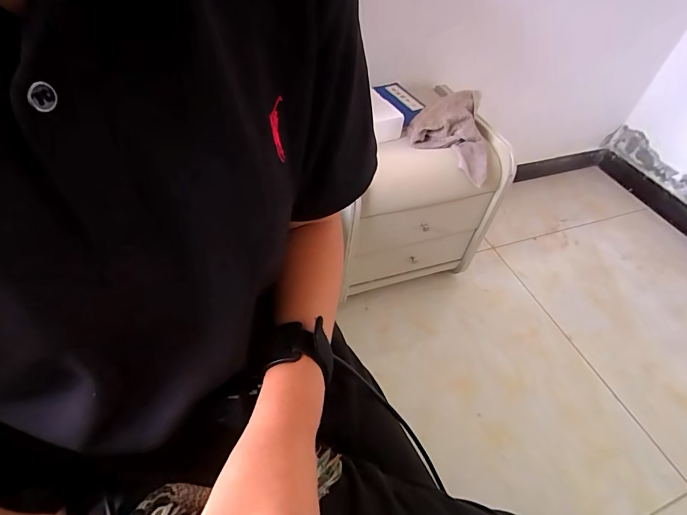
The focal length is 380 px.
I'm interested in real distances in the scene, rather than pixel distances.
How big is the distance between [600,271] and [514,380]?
0.593m

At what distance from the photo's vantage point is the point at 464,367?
1.054m

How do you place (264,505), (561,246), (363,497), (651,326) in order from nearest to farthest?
(264,505) < (363,497) < (651,326) < (561,246)

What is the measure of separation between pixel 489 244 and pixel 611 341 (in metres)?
0.448

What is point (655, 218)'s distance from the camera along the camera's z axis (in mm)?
1550

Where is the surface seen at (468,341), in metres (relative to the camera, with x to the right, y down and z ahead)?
(0.359, 0.242, 1.100)

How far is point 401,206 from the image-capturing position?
98.6 centimetres

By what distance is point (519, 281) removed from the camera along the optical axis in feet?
4.008

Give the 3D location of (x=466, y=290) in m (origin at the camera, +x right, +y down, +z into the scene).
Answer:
(0.384, 0.102, 1.192)

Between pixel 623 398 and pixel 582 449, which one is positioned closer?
pixel 582 449

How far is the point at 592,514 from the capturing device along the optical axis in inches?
32.16

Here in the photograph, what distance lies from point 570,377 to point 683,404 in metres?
0.328

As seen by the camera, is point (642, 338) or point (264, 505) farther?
point (642, 338)

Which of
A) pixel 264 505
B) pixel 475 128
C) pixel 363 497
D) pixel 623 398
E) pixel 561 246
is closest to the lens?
pixel 264 505

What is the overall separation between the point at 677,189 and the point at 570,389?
1.099 metres

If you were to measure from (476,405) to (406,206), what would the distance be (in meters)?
0.542

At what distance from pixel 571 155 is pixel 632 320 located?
0.927 meters

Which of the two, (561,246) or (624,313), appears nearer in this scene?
(624,313)

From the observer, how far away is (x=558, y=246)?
1.393 meters

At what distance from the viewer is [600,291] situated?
48.99 inches

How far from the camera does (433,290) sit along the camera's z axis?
3.910 ft

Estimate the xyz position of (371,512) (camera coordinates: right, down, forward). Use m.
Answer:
(0.021, 0.190, 0.285)

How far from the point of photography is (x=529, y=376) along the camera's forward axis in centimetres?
102.4
